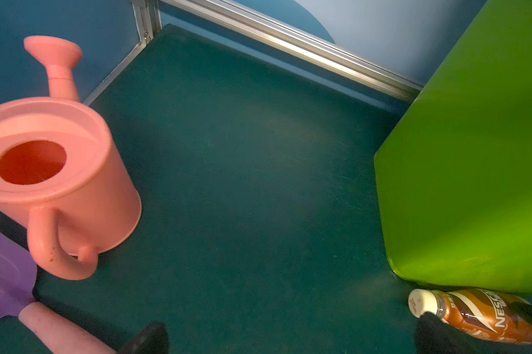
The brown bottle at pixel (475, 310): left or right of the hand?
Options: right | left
right
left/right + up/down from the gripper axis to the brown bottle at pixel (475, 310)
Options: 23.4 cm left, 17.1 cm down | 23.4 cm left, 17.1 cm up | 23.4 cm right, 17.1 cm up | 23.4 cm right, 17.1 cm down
23.4 cm right, 17.1 cm down
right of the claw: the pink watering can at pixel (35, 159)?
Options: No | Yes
No
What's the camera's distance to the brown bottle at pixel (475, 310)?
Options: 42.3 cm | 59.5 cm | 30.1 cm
30.1 cm
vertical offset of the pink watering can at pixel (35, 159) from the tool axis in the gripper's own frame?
1.9 cm up
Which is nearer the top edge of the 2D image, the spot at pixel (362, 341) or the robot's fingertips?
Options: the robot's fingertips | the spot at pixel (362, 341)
the robot's fingertips
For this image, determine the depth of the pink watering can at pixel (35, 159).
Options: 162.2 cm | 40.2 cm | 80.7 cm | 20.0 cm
20.0 cm
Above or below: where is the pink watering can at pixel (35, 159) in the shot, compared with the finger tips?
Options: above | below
above
